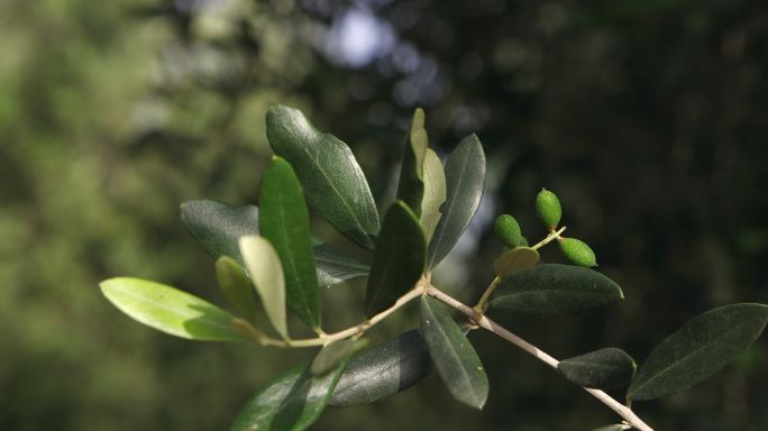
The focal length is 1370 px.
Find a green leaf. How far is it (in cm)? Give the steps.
Location: (244, 222)
Endpoints: (183, 213), (365, 274)
Apparent size = √((365 − 183)² + (274 − 213)²) = 192 px
True size ≈ 5.9 cm
Depth = focal length × true size / apparent size = 1370 × 5.9 / 192 = 42.1 cm
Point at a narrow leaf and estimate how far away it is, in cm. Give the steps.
Location: (290, 239)
Endpoints: (274, 158), (312, 327)
Apparent size = √((312 − 274)² + (327 − 158)²) = 173 px
True size ≈ 4.7 cm
Depth = focal length × true size / apparent size = 1370 × 4.7 / 173 = 37.2 cm
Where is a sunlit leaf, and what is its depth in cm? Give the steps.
Location: (171, 310)
Endpoints: (100, 284), (248, 338)
Apparent size = √((248 − 100)² + (338 − 284)²) = 158 px
True size ≈ 4.2 cm
Depth = focal length × true size / apparent size = 1370 × 4.2 / 158 = 36.4 cm
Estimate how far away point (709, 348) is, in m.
0.40
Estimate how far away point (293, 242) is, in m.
0.38
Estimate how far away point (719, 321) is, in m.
0.40
